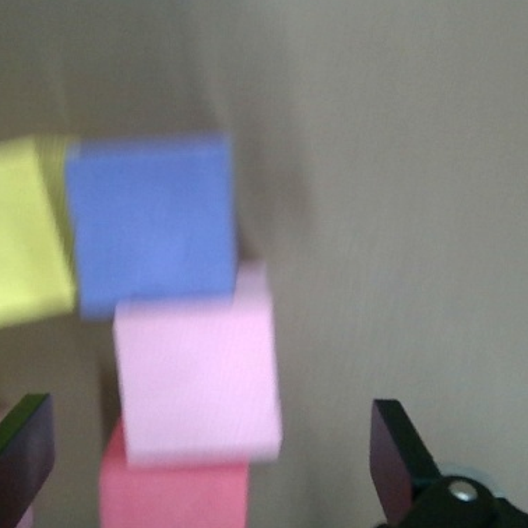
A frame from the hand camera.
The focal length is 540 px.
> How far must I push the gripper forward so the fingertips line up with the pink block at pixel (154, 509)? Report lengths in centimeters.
Around 3.9 centimeters to go.
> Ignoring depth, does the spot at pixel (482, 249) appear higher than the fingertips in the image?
Yes.
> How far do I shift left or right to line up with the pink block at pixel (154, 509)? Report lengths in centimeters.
For the pink block at pixel (154, 509): 2.6 centimeters left.
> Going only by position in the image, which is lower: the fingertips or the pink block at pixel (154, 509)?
In the image, the pink block at pixel (154, 509) appears lower than the fingertips.
